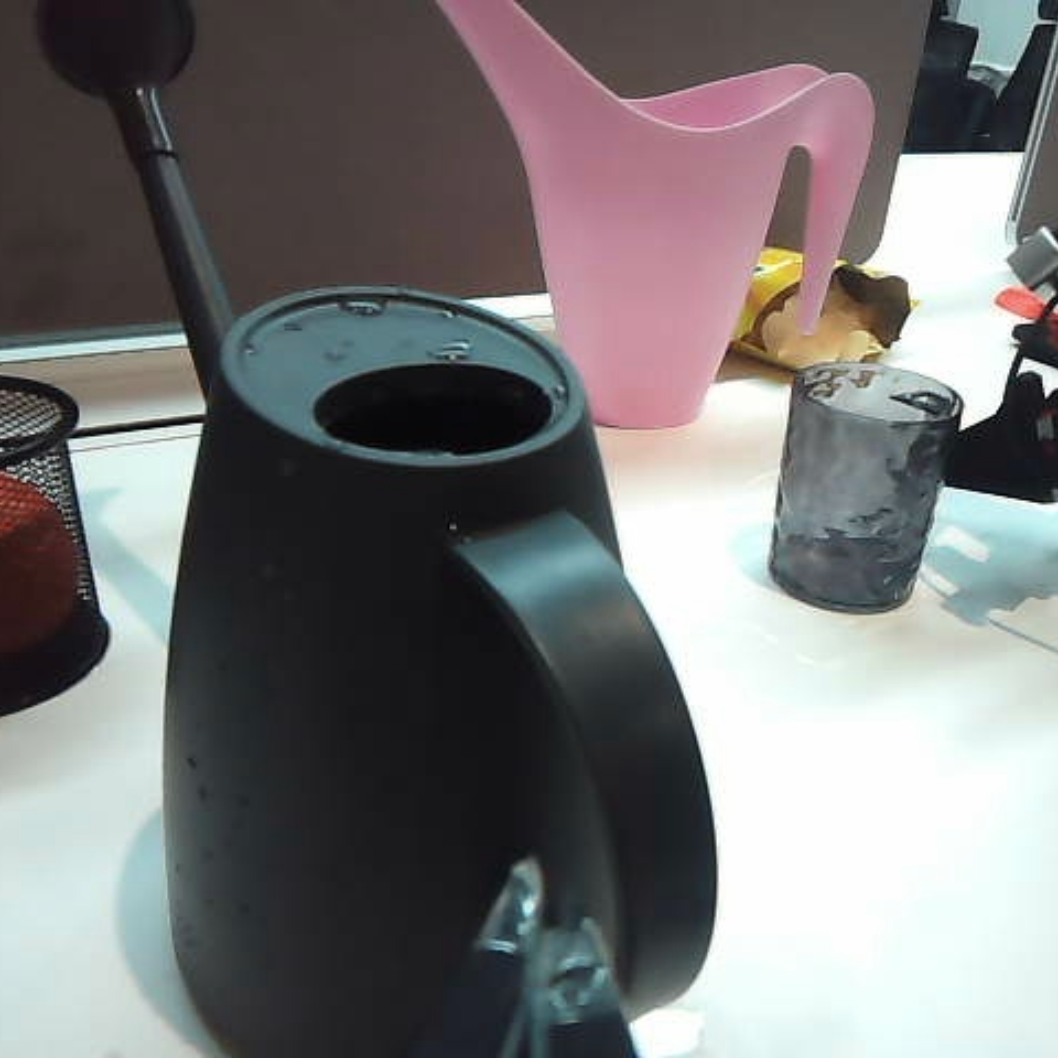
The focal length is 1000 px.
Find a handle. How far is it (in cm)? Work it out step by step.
Position in the image: (563, 594)
Opposite edges: (530, 523), (700, 965)
Apparent span = √((700 − 530)² + (965 − 523)²) = 474 px
True span ≈ 9.2 cm
Distance from the camera = focal length × true span ÷ apparent span = 1000 × 9.2 ÷ 474 = 19.4 cm
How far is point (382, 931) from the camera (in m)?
0.222
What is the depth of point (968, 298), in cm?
100.1
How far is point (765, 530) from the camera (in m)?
0.535
